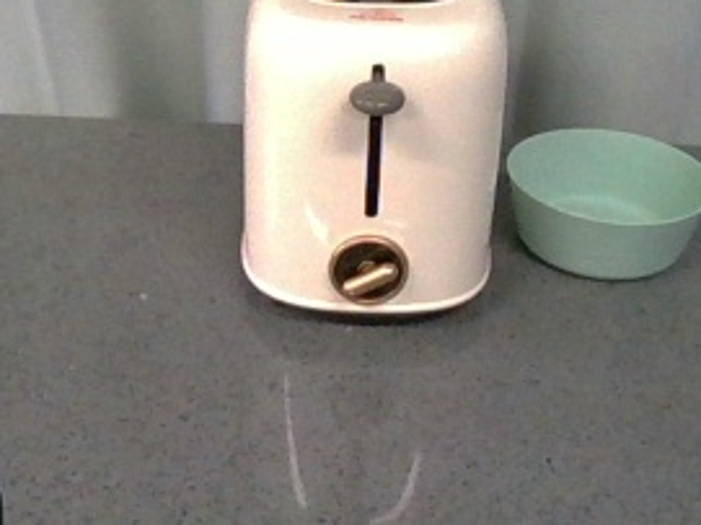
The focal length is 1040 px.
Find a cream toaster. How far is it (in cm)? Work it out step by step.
Location: (376, 91)
Edges: (244, 114), (500, 119)
Span in pixels = sqrt((500 - 244)^2 + (119 - 114)^2) = 256 px
Actual span ≈ 12.5 cm
Distance from the camera = focal length * actual span / span in pixels = 1040 * 12.5 / 256 = 50.8 cm
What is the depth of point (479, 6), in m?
0.500
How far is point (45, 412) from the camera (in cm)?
49.2
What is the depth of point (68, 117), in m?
0.797
